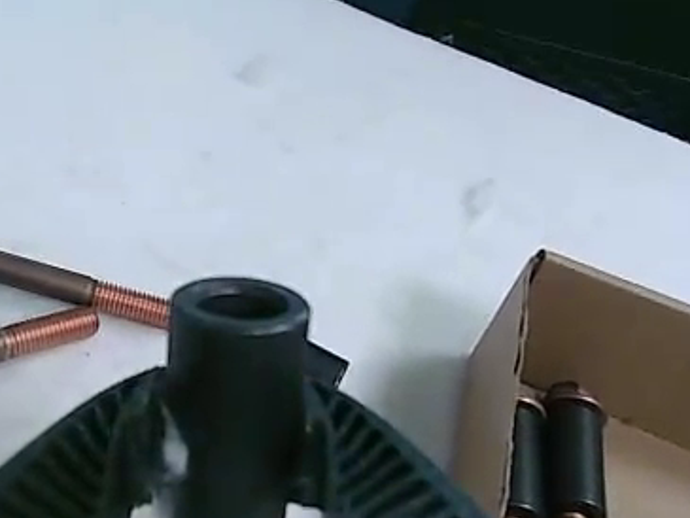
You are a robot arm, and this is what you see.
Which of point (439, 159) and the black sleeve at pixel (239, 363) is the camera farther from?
point (439, 159)
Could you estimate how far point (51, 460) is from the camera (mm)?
106
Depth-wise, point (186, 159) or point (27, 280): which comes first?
point (27, 280)
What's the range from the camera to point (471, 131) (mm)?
392
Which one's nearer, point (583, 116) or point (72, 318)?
point (72, 318)
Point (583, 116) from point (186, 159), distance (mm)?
211
